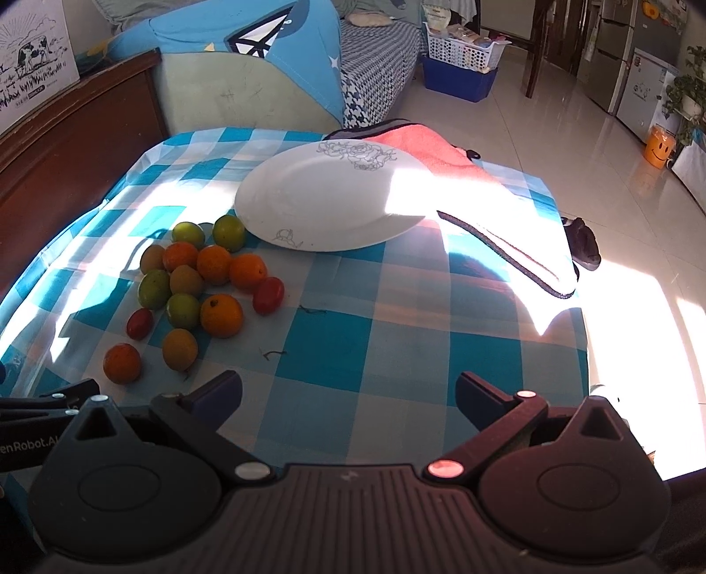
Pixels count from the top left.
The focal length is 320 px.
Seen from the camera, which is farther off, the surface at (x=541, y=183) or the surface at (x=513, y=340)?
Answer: the surface at (x=541, y=183)
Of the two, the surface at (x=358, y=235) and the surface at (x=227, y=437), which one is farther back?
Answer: the surface at (x=358, y=235)
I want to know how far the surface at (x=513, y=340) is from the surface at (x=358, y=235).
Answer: about 151 mm
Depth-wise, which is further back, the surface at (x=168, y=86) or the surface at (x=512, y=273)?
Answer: the surface at (x=168, y=86)
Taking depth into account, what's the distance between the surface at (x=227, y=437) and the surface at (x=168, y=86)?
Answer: about 545 mm
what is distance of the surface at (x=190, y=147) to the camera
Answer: about 445 mm
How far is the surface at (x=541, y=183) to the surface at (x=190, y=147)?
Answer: about 525 mm
